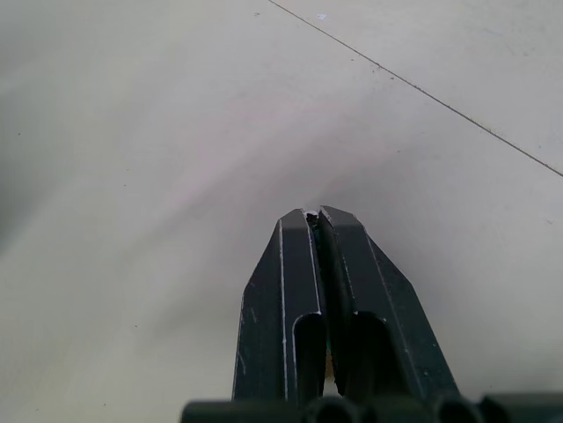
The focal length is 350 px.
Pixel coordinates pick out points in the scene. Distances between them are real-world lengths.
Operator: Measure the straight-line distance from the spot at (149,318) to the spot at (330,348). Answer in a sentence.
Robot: It comes to 0.070 metres.
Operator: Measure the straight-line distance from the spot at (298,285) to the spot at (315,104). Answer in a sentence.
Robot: It comes to 0.112 metres.
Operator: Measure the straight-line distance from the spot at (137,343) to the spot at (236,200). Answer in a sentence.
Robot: It comes to 0.060 metres.
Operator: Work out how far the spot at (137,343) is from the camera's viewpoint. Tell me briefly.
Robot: Depth: 0.110 metres.
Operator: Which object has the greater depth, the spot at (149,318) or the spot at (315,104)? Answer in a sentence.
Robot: The spot at (315,104) is deeper.
